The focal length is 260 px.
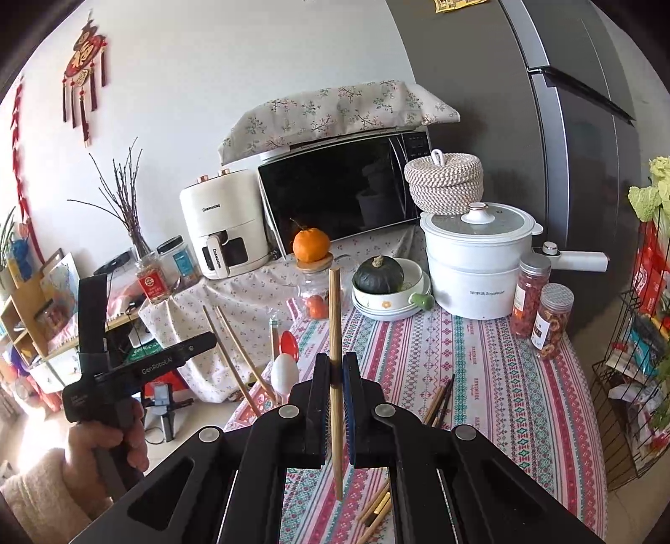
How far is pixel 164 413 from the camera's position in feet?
2.172

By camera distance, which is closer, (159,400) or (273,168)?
(273,168)

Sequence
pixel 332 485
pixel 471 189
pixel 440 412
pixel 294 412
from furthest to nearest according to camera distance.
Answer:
pixel 471 189
pixel 440 412
pixel 332 485
pixel 294 412

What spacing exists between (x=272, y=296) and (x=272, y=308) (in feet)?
0.127

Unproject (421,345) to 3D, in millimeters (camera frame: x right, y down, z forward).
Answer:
(155, 130, 434)

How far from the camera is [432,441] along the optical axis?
5.8 cm

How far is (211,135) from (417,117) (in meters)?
0.683

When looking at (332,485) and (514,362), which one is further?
(514,362)

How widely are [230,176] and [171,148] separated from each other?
40.1 centimetres

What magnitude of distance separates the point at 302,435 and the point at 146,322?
875 millimetres

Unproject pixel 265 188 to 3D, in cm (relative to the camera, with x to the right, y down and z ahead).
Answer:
(-16.5, -20.1, 58.1)

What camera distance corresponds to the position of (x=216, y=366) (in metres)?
0.706

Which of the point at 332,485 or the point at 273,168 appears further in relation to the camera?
the point at 273,168

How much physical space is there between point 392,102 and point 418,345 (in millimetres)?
557

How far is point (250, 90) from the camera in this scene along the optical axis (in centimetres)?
72.7

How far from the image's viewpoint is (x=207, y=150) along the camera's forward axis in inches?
30.56

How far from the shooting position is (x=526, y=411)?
25.1 cm

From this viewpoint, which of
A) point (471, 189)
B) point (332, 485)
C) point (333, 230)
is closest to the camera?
point (332, 485)

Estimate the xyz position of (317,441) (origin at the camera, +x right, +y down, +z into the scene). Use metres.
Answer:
(-0.005, 0.047, 0.061)

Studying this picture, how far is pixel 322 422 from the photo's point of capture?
0.220 feet

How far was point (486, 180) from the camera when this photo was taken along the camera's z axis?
64.6 centimetres

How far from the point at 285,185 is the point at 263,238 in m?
0.199

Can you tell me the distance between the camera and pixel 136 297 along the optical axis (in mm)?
747
